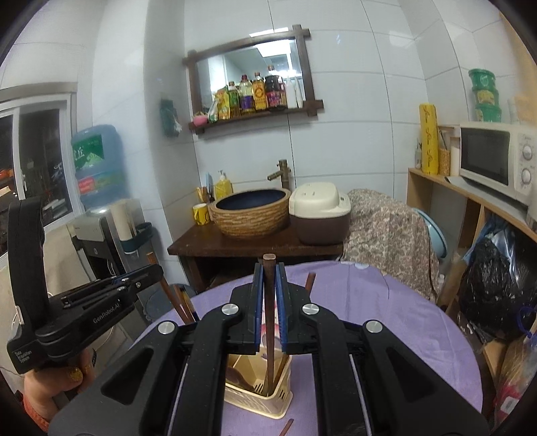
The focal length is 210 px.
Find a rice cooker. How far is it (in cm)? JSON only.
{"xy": [319, 212], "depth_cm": 68.2}
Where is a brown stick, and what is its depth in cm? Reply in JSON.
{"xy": [269, 309], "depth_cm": 12.1}
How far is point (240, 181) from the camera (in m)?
1.215
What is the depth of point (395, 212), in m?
0.666
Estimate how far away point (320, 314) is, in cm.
7.2
